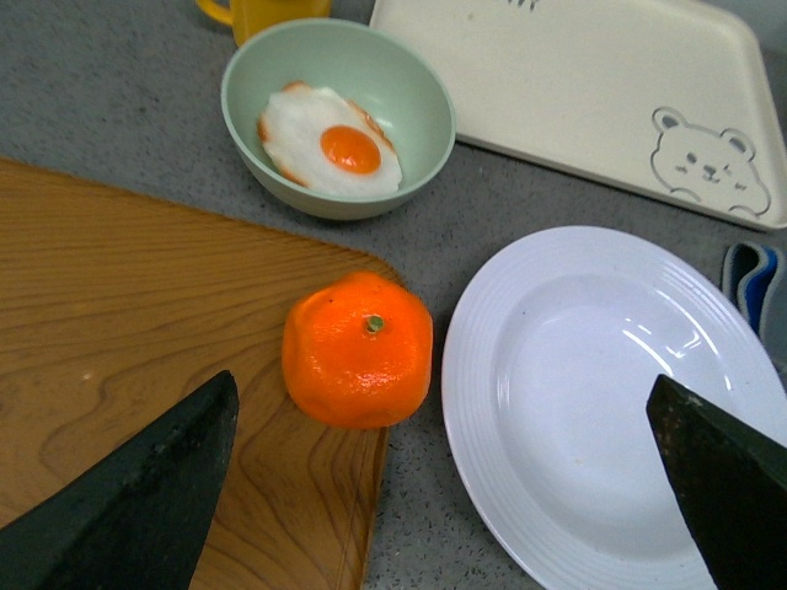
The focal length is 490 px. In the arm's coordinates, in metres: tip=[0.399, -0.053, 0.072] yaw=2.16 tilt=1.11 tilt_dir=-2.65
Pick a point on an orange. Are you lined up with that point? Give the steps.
Orange: at (357, 343)
Going straight down, the gripper lands at: (340, 518)
Gap right in the image ≈ -0.007 m, ignoring height (the point only appears right of the landing spot because of the viewpoint)
Gap up in the image ≈ 0.059 m
Image right, in the arm's axes = (cos(yaw), sin(yaw)) = (cos(2.16), sin(2.16)) = (-0.556, 0.831)
Image up, in the arm's axes = (-sin(yaw), cos(yaw)) = (-0.831, -0.556)
Move = gap right · image right + gap up · image up = -0.007 · (-0.556, 0.831) + 0.059 · (-0.831, -0.556) = (-0.045, -0.039) m
Goal = tip + move = (0.399, -0.053) + (-0.045, -0.039) = (0.354, -0.092) m
Length of the move = √((-0.045)² + (-0.039)²) = 0.060 m
Lined up (within 0.02 m)? 0.060 ≥ 0.02, so no
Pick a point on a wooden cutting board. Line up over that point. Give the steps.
Wooden cutting board: at (135, 295)
Going straight down, the gripper lands at: (340, 518)
Gap right in the image ≈ -0.117 m
Gap up in the image ≈ 0.099 m
Image right, in the arm's axes = (cos(yaw), sin(yaw)) = (cos(2.16), sin(2.16)) = (-0.556, 0.831)
Image up, in the arm's axes = (-sin(yaw), cos(yaw)) = (-0.831, -0.556)
Move = gap right · image right + gap up · image up = -0.117 · (-0.556, 0.831) + 0.099 · (-0.831, -0.556) = (-0.017, -0.152) m
Goal = tip + move = (0.399, -0.053) + (-0.017, -0.152) = (0.382, -0.205) m
Length of the move = √((-0.017)² + (-0.152)²) = 0.153 m
Already lined up (within 0.02 m)? 0.153 ≥ 0.02, so no
